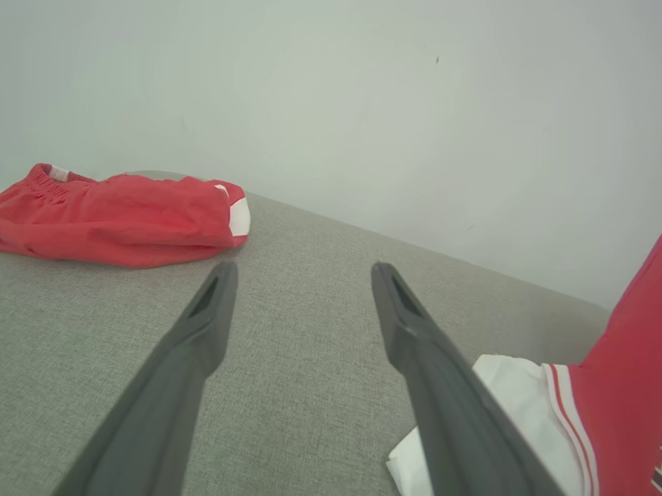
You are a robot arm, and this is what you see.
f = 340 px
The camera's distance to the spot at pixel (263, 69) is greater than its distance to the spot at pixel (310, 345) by 0.306 m.
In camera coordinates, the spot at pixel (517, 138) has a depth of 0.595 m.
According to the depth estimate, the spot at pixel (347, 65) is 0.556 m from the camera.
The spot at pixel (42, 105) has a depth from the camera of 0.612 m.
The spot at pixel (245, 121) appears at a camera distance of 0.606 m.
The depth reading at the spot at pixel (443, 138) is 0.601 m.
